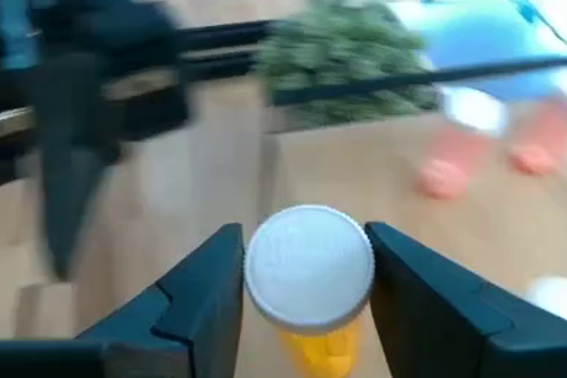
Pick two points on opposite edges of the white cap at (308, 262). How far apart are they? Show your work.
Physical size ≈ 2.5 cm
Edges: (308, 205), (308, 332)
Size in pixels = 332 − 205 = 127 px
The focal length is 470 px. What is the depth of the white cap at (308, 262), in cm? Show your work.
Distance from the camera = focal length × physical size / size in pixels = 470 × 2.5 / 127 = 9.3 cm
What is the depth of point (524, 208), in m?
0.260
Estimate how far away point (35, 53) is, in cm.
18.0
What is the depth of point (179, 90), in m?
0.203
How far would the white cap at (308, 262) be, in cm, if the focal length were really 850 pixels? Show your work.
Distance from the camera = focal length × physical size / size in pixels = 850 × 2.5 / 127 = 16.7 cm
